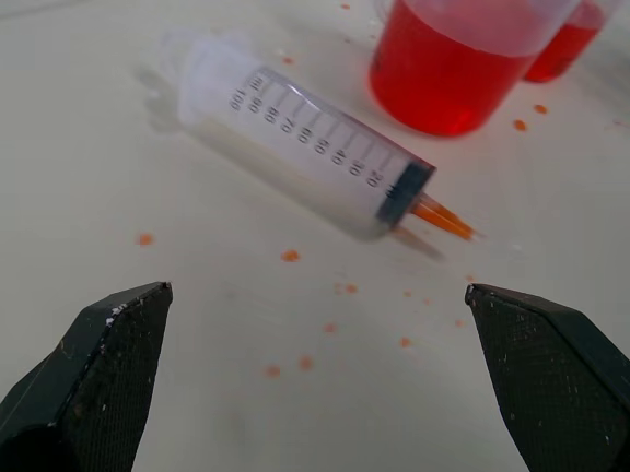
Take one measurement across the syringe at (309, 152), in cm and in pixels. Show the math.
True size ≈ 4.6 cm
Opposite edges: (285, 191), (337, 109)
Size in the image = √((337 − 285)² + (191 − 109)²) = 97 px
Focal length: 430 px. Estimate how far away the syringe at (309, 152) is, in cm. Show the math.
Depth = focal length × true size ÷ size in the image = 430 × 4.6 ÷ 97 = 20.4 cm
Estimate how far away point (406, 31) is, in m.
0.22
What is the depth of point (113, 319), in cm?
7.2
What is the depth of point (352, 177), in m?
0.20
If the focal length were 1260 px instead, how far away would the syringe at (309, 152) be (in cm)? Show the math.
Depth = focal length × true size ÷ size in the image = 1260 × 4.6 ÷ 97 = 59.8 cm
